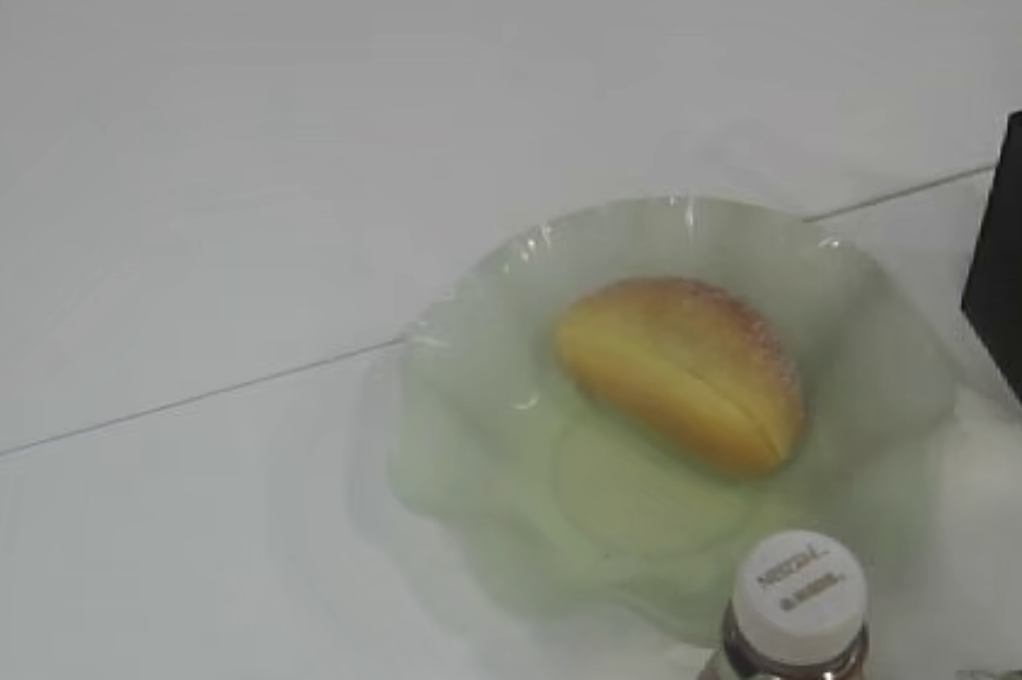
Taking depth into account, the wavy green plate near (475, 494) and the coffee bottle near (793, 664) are 208 millimetres apart.
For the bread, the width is 64 millimetres.
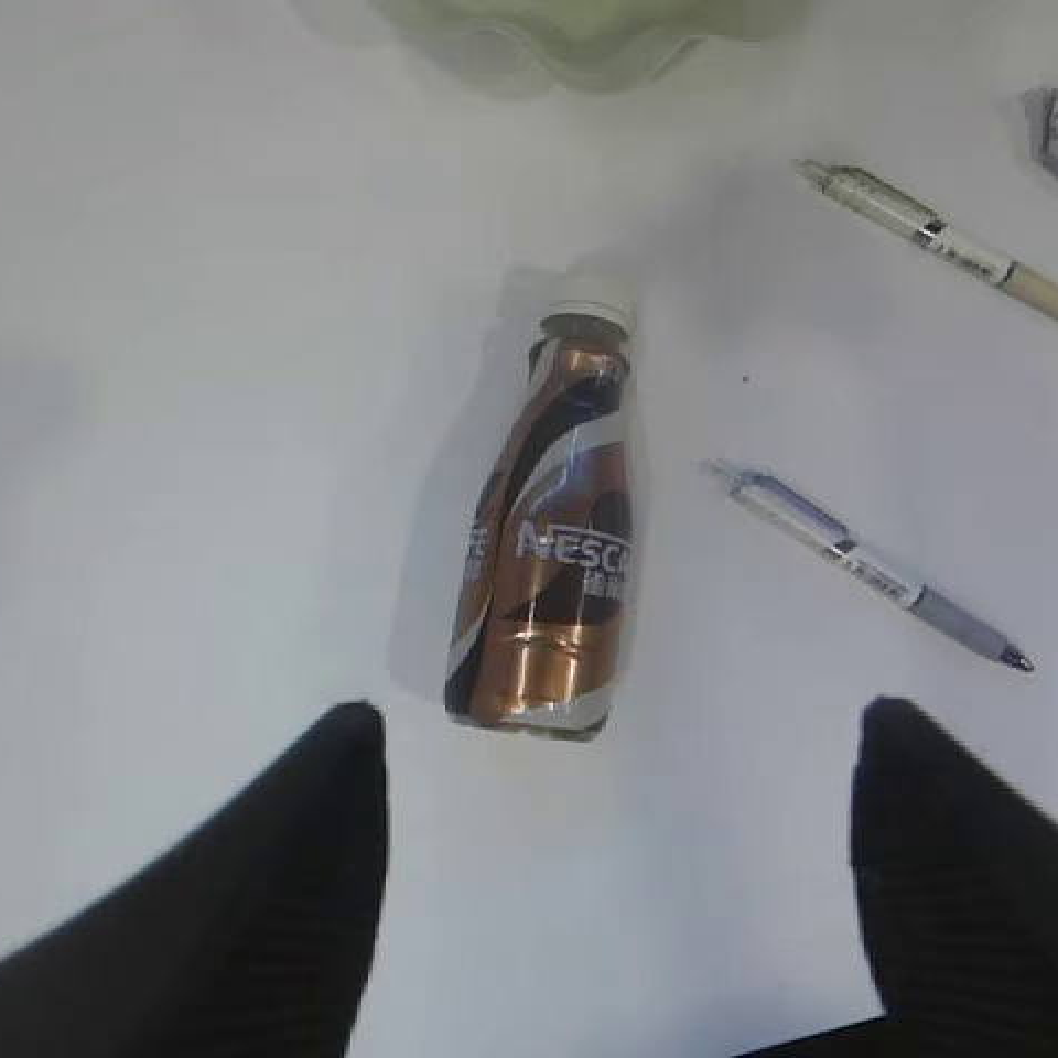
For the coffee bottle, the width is 55 millimetres.
